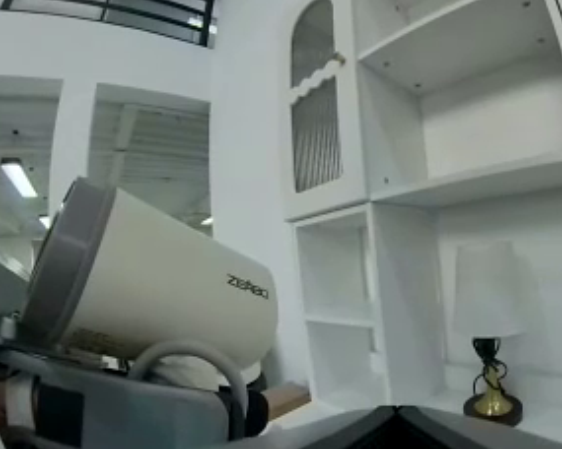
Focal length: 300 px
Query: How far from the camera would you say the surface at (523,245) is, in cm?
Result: 49.8 cm
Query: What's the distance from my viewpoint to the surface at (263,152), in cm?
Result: 150.6 cm
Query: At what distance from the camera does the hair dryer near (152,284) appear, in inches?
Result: 5.5 in
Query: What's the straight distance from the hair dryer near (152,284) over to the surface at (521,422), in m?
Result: 0.665 m
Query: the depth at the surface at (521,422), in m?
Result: 0.375 m
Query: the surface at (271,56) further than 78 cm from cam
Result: yes
